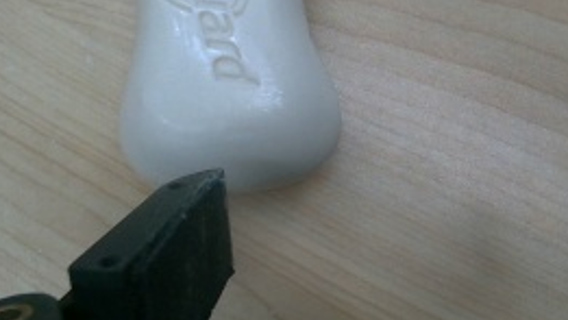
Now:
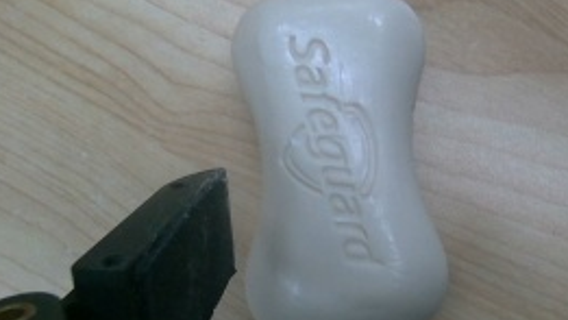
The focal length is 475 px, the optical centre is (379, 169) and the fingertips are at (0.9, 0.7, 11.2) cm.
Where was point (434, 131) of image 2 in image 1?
out of view
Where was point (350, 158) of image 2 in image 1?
out of view
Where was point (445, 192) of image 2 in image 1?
[348, 54]
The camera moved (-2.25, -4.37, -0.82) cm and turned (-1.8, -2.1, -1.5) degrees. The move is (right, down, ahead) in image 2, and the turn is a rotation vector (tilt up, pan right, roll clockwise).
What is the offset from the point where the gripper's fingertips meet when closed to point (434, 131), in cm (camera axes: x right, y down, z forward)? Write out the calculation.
In image 1: out of view, so can't triangulate
Depth ~ 14.3 cm
Right of the camera = (x - centre x) * depth / focal length = (434 - 379) * 14.3 / 475 = 1.7 cm
Down from the camera = (y - centre y) * depth / focal length = (131 - 169) * 14.3 / 475 = -1.1 cm
Offset = (right, down, depth) - fingertips = (1.7, -1.1, 14.3) - (0.9, 0.7, 11.2) = (0.8, -1.8, 3.1) cm
If I closed now, would that point be between the fingertips? no
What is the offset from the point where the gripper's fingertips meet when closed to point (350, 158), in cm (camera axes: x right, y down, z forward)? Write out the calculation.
In image 1: out of view, so can't triangulate
Depth ~ 11.1 cm
Right of the camera = (x - centre x) * depth / focal length = (350 - 379) * 11.1 / 475 = -0.7 cm
Down from the camera = (y - centre y) * depth / focal length = (158 - 169) * 11.1 / 475 = -0.3 cm
Offset = (right, down, depth) - fingertips = (-0.7, -0.3, 11.1) - (0.9, 0.7, 11.2) = (-1.6, -1.0, -0.1) cm
If I closed now, would that point be between the fingertips? yes
